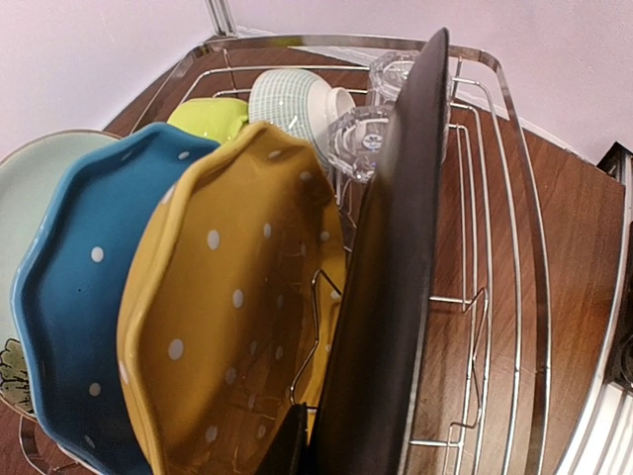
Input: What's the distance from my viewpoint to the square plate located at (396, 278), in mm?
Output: 54 mm
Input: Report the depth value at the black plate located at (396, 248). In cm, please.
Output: 5.6 cm
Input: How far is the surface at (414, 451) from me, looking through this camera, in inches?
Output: 8.5 in
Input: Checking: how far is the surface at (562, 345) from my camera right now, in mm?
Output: 234 mm
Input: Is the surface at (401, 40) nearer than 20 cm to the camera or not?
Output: no
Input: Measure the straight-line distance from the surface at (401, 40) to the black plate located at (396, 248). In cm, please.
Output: 27.5 cm
